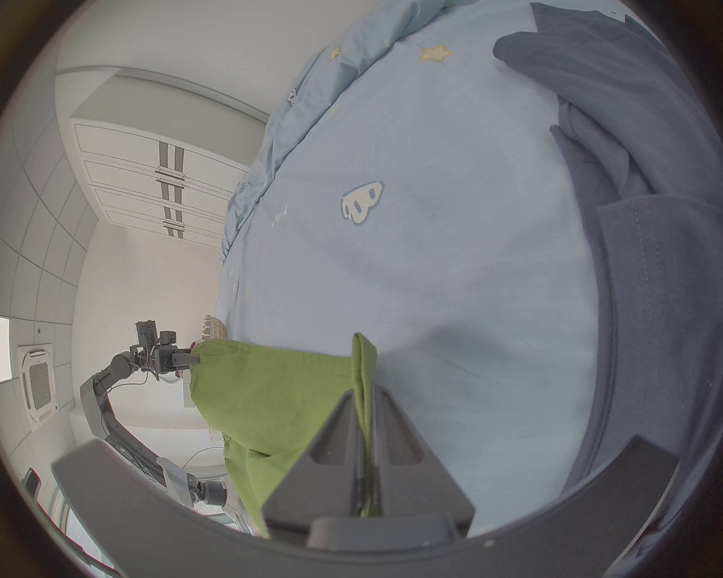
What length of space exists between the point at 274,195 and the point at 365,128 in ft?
0.992

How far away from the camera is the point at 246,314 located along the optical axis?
0.387m

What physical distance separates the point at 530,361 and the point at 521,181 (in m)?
0.085

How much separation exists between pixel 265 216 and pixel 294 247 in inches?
9.87

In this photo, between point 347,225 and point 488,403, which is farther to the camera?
point 347,225

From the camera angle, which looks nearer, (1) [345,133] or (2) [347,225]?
(2) [347,225]

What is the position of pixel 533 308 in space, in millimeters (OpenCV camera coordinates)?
(73, 8, 65)

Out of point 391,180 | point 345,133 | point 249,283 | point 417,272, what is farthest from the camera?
point 249,283

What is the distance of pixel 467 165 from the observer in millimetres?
94

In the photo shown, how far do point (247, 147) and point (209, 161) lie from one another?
10.36 inches

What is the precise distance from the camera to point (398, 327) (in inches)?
4.47

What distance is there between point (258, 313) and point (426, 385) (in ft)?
1.014

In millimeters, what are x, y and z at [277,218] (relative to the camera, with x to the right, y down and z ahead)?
(-159, -136, 342)

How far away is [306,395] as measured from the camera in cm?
15.0

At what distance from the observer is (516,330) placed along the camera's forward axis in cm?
6.9

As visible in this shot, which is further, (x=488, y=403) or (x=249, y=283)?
(x=249, y=283)

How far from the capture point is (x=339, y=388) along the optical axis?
0.417ft

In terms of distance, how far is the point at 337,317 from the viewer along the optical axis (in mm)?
156

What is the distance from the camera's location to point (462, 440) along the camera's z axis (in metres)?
0.073

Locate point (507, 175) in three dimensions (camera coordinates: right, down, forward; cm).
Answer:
(7.6, -5.9, 7.7)

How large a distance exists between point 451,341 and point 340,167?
210 mm

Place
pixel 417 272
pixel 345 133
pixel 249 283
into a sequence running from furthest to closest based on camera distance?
pixel 249 283 > pixel 345 133 > pixel 417 272

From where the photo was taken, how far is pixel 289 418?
151mm
